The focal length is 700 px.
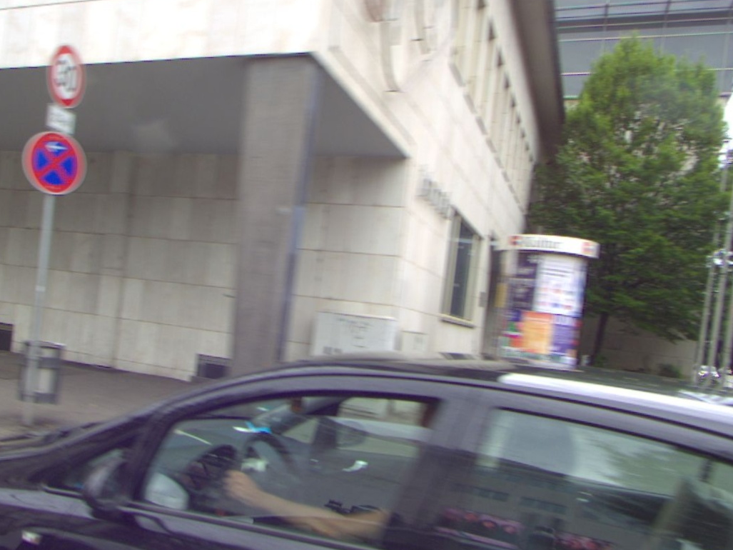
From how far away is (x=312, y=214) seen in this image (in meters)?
11.0

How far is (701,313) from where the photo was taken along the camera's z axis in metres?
27.5

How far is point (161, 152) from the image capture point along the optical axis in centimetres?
1176

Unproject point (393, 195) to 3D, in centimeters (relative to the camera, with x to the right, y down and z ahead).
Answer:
(37, -112, 1071)

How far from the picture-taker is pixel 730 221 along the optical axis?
25012 mm

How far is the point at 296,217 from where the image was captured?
22.8 ft

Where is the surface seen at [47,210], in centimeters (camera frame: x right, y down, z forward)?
(-599, -120, 1267)

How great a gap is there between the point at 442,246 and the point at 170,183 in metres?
5.07

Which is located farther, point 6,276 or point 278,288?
point 6,276

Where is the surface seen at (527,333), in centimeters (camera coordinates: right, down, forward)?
(239, 88, 1117)

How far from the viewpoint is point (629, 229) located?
990 inches

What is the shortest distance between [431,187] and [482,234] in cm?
631

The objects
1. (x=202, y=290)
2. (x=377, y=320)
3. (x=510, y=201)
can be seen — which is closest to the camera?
(x=377, y=320)

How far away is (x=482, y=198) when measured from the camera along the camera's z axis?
1717 cm

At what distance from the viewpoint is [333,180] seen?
36.1 feet

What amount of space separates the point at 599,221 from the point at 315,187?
1998 cm

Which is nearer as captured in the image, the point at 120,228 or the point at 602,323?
the point at 120,228

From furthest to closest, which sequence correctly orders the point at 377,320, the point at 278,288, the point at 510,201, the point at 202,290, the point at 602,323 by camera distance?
the point at 602,323 → the point at 510,201 → the point at 202,290 → the point at 377,320 → the point at 278,288

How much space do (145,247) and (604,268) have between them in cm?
2085

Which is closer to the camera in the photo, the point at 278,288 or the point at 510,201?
the point at 278,288

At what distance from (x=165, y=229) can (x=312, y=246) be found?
8.95ft

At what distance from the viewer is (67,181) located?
22.3 feet

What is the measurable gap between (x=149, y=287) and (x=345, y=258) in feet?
11.7
